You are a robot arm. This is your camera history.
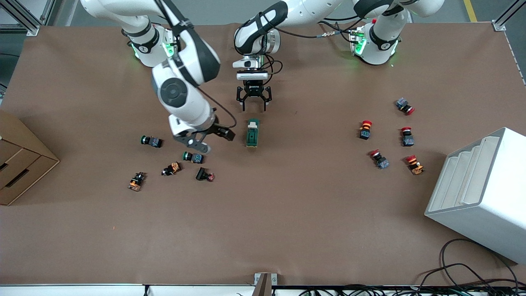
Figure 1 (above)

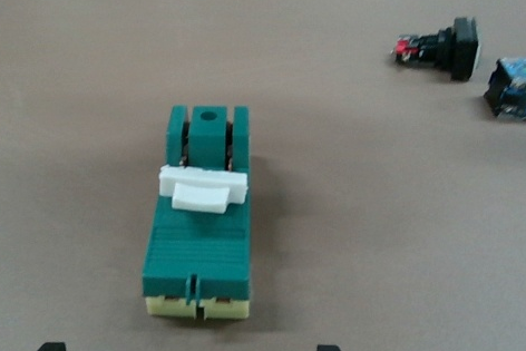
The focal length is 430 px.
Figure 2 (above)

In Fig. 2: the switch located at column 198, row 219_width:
43 mm
